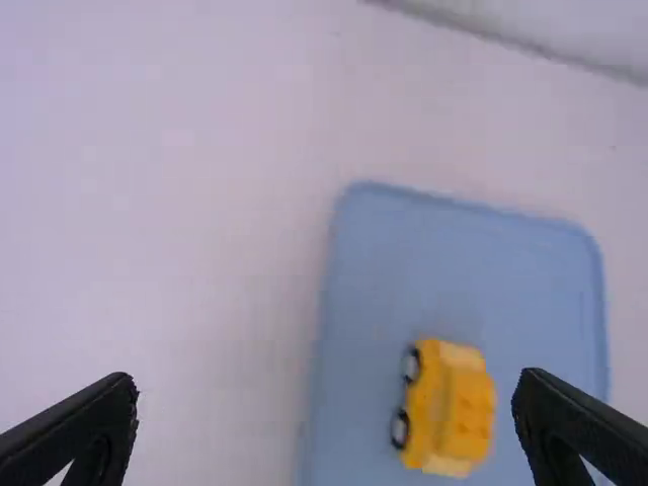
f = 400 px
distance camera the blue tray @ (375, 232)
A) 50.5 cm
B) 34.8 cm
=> B)
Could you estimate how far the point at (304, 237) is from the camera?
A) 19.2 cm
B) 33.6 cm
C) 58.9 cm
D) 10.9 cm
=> B)
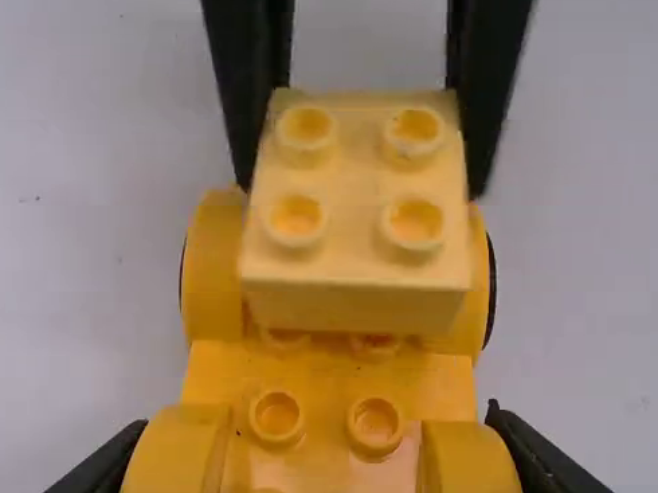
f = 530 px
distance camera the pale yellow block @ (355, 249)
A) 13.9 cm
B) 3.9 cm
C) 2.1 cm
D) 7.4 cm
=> D)
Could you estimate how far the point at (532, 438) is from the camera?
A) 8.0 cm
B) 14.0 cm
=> A)
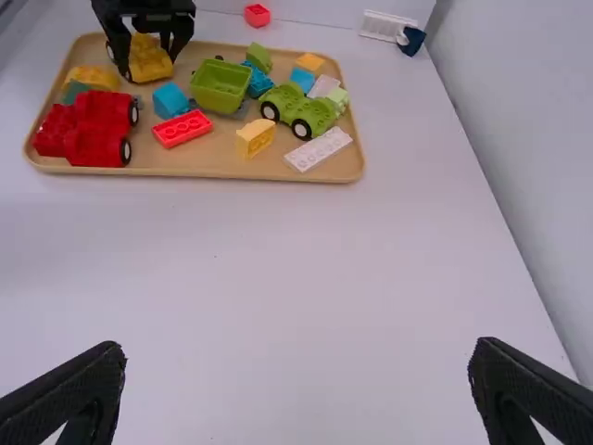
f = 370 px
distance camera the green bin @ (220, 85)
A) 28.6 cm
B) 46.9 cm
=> B)
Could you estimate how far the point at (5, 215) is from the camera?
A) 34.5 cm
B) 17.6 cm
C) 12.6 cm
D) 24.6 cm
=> A)
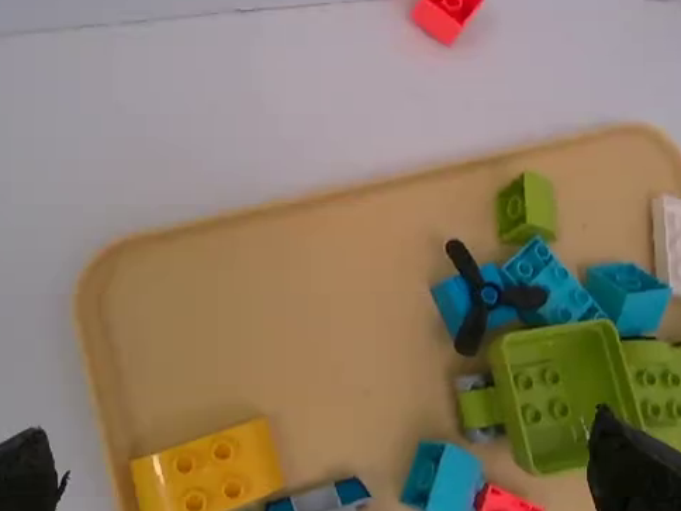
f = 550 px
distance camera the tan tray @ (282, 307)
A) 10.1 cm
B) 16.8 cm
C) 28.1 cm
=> C)
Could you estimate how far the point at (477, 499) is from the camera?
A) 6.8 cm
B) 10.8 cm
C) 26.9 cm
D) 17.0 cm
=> C)
